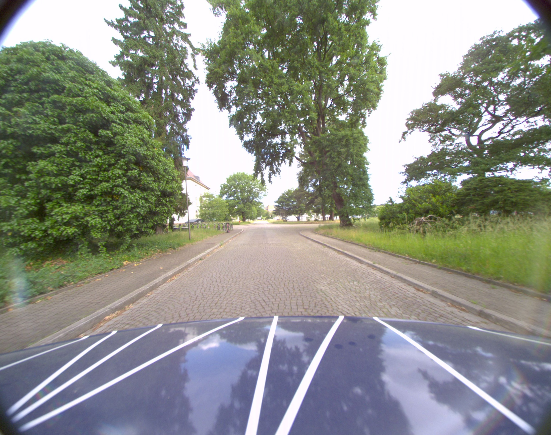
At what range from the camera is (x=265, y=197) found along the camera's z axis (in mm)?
67118

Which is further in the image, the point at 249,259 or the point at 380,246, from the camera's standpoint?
the point at 380,246

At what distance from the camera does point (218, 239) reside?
16.3 m

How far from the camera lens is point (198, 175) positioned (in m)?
55.4

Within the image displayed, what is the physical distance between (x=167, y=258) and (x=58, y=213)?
3.85 metres

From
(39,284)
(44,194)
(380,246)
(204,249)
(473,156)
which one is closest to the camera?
(39,284)

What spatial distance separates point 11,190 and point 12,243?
1.46 m

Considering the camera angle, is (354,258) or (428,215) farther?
(428,215)

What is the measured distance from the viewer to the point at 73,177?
5.42 m

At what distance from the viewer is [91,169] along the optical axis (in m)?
5.60

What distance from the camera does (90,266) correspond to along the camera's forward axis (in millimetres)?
5812

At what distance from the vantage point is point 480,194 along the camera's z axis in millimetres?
10598

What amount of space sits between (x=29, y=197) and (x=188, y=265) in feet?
15.0

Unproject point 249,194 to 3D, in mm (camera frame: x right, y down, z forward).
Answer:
(-8859, -8176, 62232)

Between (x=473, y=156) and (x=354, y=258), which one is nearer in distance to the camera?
(x=354, y=258)

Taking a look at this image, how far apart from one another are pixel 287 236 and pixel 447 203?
37.7 ft

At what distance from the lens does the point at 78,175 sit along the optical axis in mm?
5494

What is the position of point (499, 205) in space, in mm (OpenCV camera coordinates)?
(11417, -738, 9909)

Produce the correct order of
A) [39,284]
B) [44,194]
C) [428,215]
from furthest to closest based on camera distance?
[428,215] > [44,194] > [39,284]

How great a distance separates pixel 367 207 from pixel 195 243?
1604cm

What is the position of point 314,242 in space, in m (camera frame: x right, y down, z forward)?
(2.54, 1.50, 12.87)

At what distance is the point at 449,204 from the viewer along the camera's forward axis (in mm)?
11690

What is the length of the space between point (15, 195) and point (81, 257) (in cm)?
225
